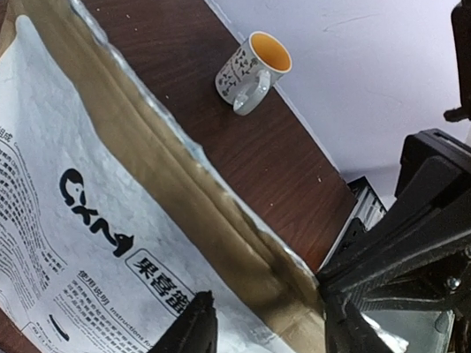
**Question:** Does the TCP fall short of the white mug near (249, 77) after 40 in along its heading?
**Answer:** no

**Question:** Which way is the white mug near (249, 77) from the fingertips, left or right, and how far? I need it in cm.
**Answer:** left: 3.6 cm

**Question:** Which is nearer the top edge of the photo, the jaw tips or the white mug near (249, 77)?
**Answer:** the white mug near (249, 77)

